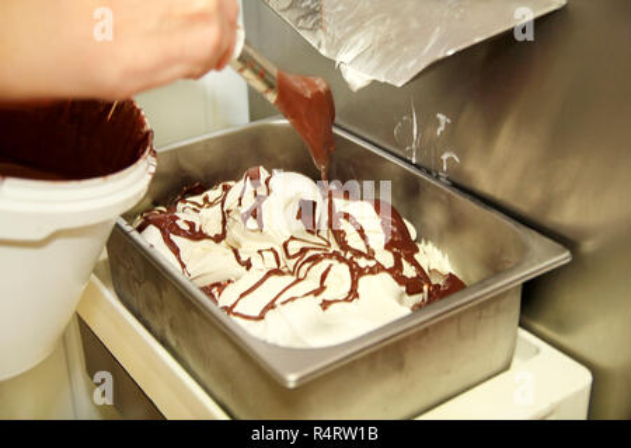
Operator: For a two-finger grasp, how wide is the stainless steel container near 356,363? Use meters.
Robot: approx. 0.251 m
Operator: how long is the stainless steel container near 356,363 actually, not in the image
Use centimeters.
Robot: approx. 36.0 cm
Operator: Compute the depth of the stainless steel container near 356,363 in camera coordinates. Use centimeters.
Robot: approx. 92.3 cm
